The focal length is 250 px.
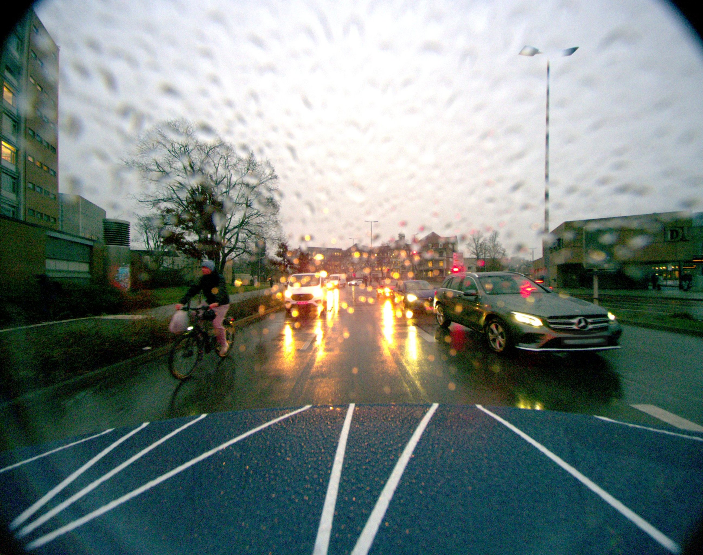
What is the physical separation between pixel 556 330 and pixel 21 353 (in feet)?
28.1

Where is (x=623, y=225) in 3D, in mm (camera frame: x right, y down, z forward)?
(27670, -5541, 25199)

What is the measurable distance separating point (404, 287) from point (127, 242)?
1364 centimetres

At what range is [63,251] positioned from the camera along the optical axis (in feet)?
61.1

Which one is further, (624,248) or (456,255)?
(456,255)

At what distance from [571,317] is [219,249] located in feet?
30.3

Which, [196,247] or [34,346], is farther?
[196,247]

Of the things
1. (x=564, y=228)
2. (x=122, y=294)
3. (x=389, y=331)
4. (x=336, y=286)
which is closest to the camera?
(x=389, y=331)

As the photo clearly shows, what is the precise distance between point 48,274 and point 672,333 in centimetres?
3113

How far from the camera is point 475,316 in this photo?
541 centimetres

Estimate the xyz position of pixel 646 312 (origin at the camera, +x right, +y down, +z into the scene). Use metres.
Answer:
(13.00, 1.41, 10.93)

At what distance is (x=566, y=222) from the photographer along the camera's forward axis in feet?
89.8

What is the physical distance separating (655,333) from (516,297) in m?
3.88

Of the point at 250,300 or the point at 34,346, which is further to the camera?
the point at 250,300

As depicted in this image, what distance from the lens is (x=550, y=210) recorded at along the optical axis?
11611 millimetres

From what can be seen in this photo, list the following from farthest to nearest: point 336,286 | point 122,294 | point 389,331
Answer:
point 336,286 > point 122,294 > point 389,331

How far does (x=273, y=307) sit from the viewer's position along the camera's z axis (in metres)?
14.3

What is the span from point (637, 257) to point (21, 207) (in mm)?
71622

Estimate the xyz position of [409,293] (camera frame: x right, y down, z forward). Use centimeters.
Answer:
(255, 61, 1107)

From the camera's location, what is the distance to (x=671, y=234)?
23.8m

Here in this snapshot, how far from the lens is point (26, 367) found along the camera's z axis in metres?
3.40

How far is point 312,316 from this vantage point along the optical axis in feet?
38.1

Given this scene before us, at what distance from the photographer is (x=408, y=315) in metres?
10.8
